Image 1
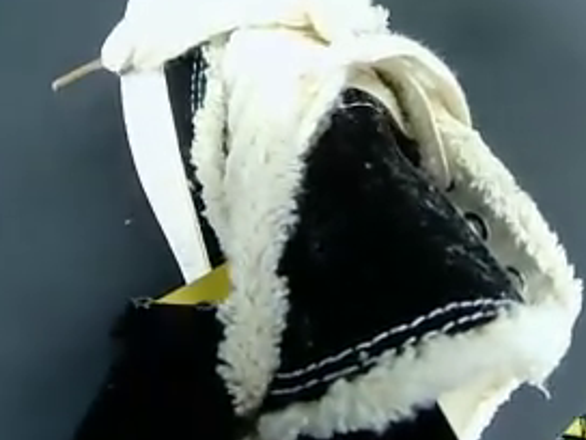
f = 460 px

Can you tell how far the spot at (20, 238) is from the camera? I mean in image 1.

about 230 mm

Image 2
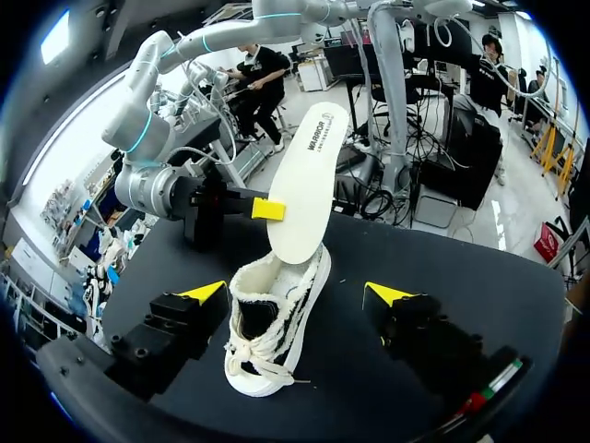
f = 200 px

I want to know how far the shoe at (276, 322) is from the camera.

about 179 mm

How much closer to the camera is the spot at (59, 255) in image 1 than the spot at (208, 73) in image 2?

883 mm

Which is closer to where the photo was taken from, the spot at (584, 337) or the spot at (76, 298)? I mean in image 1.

the spot at (76, 298)

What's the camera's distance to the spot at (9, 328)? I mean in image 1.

about 220 mm

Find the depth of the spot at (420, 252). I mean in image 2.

about 261 mm

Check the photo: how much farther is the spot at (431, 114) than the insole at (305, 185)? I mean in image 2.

about 1599 mm

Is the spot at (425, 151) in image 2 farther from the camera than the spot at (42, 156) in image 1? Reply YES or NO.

YES

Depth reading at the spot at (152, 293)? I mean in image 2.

about 360 mm

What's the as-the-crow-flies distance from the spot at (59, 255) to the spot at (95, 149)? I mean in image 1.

about 66 mm

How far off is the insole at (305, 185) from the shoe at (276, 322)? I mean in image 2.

about 165 mm

